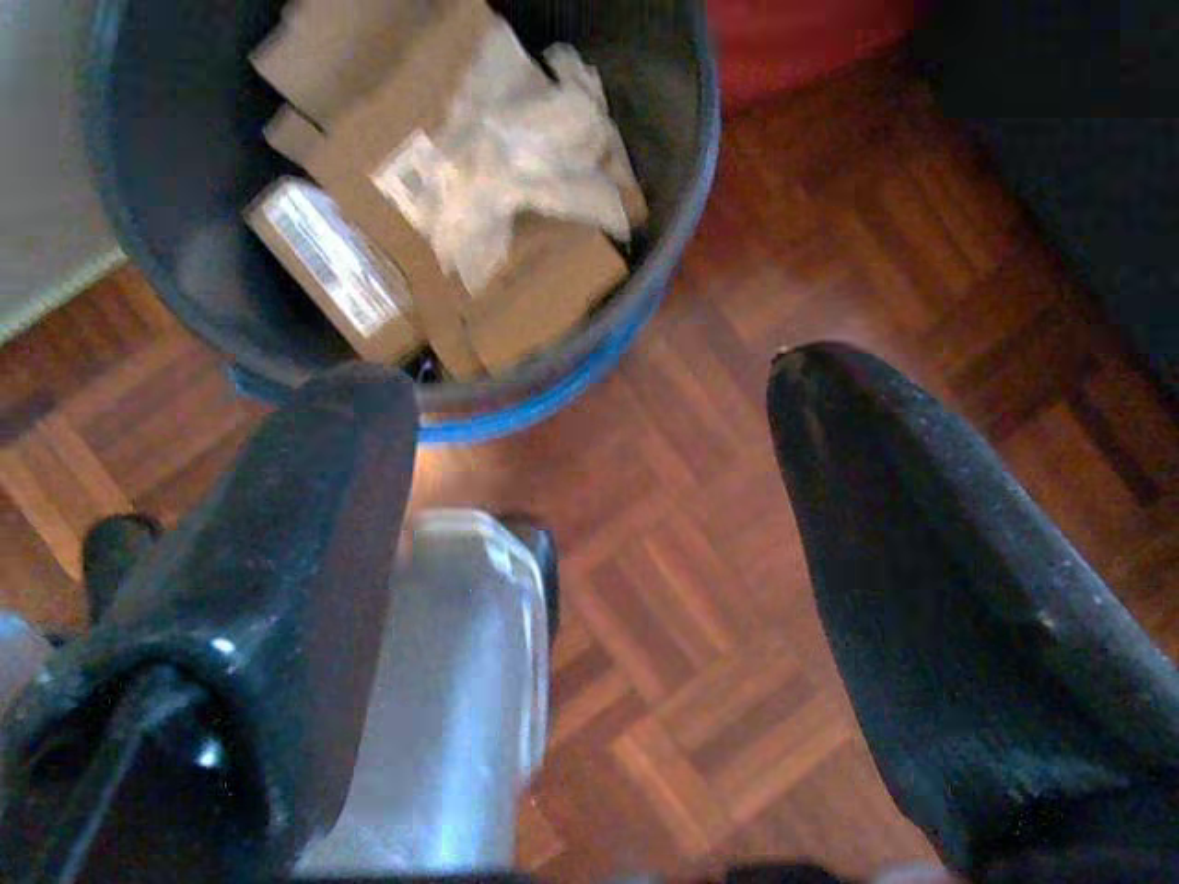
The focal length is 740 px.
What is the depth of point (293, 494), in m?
0.063
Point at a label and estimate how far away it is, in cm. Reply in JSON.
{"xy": [317, 234], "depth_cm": 45.5}
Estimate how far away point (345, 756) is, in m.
0.072
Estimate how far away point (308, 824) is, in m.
0.066
